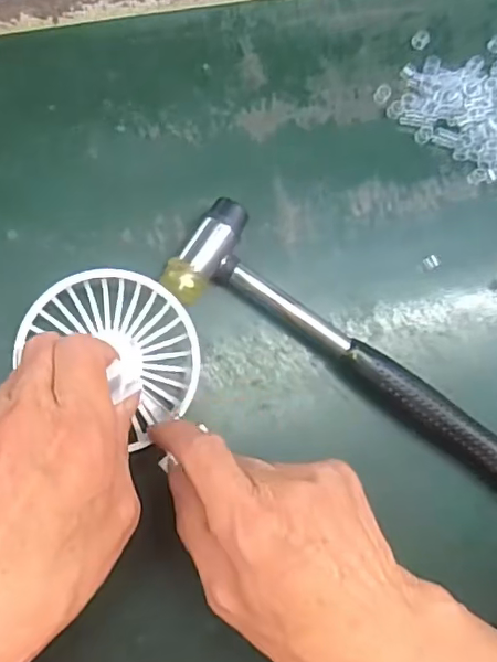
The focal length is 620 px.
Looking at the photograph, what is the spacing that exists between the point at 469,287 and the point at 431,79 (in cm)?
12.6

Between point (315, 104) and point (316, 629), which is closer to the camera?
point (316, 629)

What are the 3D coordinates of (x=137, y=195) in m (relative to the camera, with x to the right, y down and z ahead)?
(-0.063, -0.076, 0.345)

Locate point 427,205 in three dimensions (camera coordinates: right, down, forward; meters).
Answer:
(0.104, -0.074, 0.381)

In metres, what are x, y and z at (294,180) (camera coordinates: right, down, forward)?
(0.025, -0.088, 0.368)

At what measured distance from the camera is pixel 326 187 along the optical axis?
14.64 inches

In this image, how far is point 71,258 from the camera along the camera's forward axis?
1.099 feet

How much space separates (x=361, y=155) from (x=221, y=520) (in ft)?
0.775

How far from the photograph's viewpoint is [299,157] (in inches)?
14.60

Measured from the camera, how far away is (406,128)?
0.387 m

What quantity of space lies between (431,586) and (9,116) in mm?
315

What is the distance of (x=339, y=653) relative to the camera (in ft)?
0.808

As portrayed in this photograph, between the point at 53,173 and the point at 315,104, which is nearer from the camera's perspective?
the point at 53,173

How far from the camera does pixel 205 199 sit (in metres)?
0.355

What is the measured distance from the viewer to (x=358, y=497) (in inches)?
10.94

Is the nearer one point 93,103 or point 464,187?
point 93,103

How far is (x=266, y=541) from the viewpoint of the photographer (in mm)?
237

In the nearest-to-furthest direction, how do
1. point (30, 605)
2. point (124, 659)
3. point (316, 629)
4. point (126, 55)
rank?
point (30, 605), point (316, 629), point (124, 659), point (126, 55)

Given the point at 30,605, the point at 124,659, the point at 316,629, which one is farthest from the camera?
the point at 124,659

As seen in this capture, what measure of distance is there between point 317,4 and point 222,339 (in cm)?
21.3

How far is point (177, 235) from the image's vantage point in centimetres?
34.8

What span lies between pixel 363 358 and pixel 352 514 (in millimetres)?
98

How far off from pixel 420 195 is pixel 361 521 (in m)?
0.202
